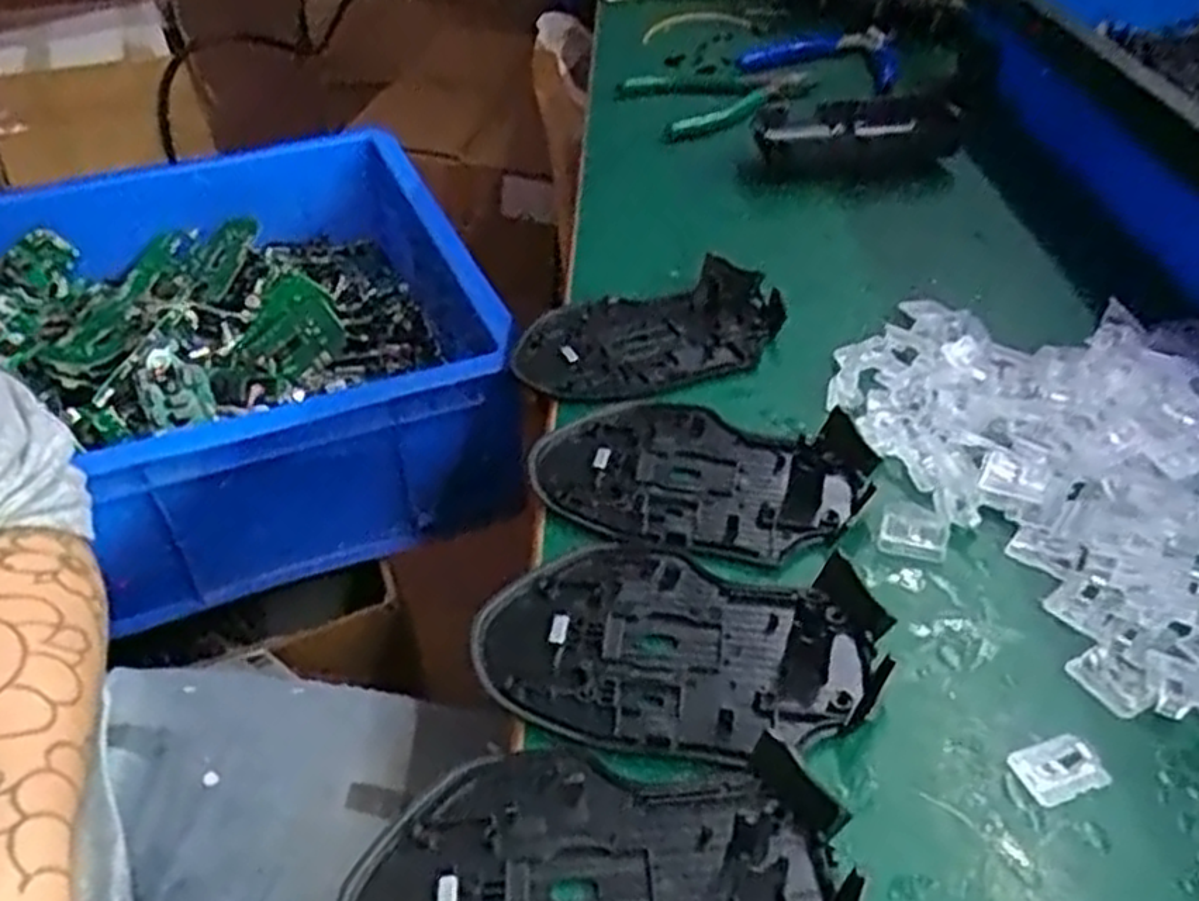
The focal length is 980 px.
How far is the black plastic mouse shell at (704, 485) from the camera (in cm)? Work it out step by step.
Edges: (528, 476), (873, 492)
Real span ~ 12.0 cm
Span in pixels = sqrt((873 - 528)**2 + (492 - 476)**2) = 345 px
Distance from the camera = focal length * real span / span in pixels = 980 * 12.0 / 345 = 34.1 cm
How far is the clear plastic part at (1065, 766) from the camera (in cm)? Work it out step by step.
Edges: (1022, 785), (1097, 755)
Real span ~ 2.1 cm
Span in pixels = sqrt((1097 - 1022)**2 + (785 - 755)**2) = 81 px
Distance from the camera = focal length * real span / span in pixels = 980 * 2.1 / 81 = 25.4 cm
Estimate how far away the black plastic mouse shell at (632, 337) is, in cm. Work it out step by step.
Edges: (524, 383), (780, 291)
Real span ~ 11.4 cm
Span in pixels = sqrt((780 - 524)**2 + (383 - 291)**2) = 272 px
Distance from the camera = focal length * real span / span in pixels = 980 * 11.4 / 272 = 41.1 cm
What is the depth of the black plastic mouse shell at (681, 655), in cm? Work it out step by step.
Edges: (470, 647), (893, 666)
Real span ~ 12.2 cm
Span in pixels = sqrt((893 - 470)**2 + (666 - 647)**2) = 423 px
Distance from the camera = focal length * real span / span in pixels = 980 * 12.2 / 423 = 28.3 cm
